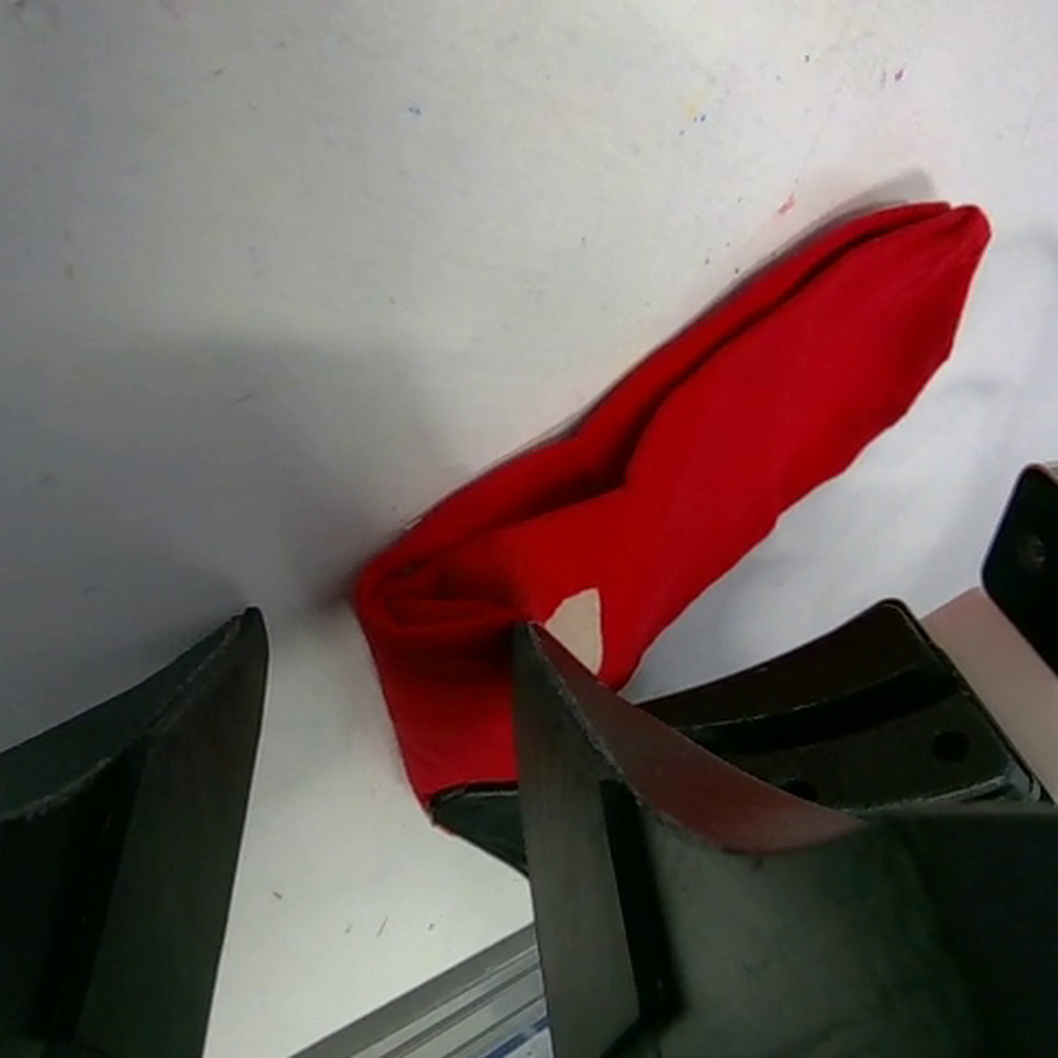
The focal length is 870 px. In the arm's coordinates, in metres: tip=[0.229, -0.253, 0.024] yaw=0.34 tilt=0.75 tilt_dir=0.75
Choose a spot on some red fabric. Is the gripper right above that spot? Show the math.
Red fabric: at (743, 413)
Where the gripper would land: (330, 591)
Error right in the picture ≈ 0.103 m
Error up in the picture ≈ 0.010 m
Picture right, in the arm's axes = (cos(yaw), sin(yaw)) = (cos(0.34), sin(0.34)) = (0.943, 0.333)
Picture up, in the arm's axes = (-sin(yaw), cos(yaw)) = (-0.333, 0.943)
Move = error right × picture right + error up × picture up = 0.103 × (0.943, 0.333) + 0.010 × (-0.333, 0.943) = (0.094, 0.044) m
Goal = tip + move = (0.229, -0.253) + (0.094, 0.044) = (0.323, -0.209) m
Distance to move = √(0.094² + 0.044²) = 0.104 m
Lined up (within 0.02 m)? 0.104 ≥ 0.02, so no
